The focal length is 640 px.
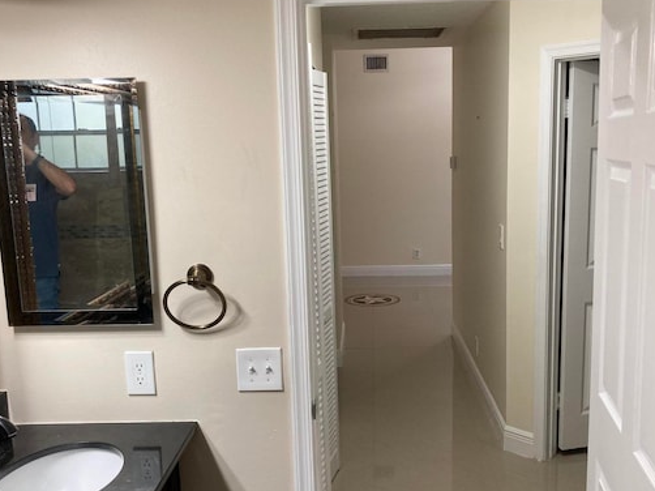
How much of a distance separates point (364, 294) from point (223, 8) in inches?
203

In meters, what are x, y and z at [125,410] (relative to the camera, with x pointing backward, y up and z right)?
(-1.79, -0.46, -0.56)

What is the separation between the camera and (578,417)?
123 inches

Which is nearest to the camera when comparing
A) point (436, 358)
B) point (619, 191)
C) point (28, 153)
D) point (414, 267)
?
point (619, 191)

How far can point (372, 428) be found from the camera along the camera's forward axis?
11.8 ft

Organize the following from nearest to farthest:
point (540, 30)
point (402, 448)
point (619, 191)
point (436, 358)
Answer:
point (619, 191)
point (540, 30)
point (402, 448)
point (436, 358)

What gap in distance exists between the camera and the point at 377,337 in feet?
17.0

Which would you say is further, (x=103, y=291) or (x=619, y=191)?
(x=103, y=291)

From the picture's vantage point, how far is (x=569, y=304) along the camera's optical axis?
3.01 metres

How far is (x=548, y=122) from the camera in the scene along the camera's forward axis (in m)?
2.85

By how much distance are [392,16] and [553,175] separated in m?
1.36

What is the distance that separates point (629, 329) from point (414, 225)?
231 inches

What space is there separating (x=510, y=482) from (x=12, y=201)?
244cm

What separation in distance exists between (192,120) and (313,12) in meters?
1.54

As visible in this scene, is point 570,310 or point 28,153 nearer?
point 28,153

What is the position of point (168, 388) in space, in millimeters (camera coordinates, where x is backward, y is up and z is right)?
(-1766, -391, -433)

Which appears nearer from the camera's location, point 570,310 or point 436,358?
point 570,310

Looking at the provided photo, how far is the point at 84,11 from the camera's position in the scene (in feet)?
5.27

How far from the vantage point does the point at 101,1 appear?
1600mm

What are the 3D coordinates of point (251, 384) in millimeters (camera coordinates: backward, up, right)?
(-1734, -376, -206)

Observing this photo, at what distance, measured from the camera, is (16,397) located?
1.80m

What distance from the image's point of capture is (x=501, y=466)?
3.11 metres

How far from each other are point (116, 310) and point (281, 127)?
2.15 feet
